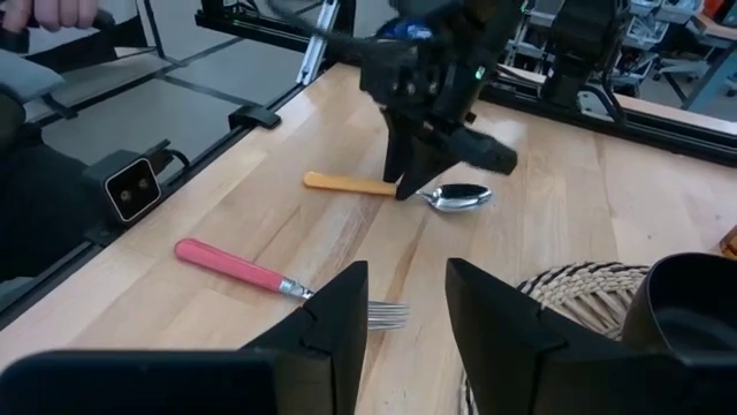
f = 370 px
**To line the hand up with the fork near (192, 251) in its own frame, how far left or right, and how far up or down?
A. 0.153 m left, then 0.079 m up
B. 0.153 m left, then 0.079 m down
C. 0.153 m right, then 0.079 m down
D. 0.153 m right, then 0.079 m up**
B.

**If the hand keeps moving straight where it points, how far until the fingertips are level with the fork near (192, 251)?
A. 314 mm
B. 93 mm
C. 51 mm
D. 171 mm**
D.

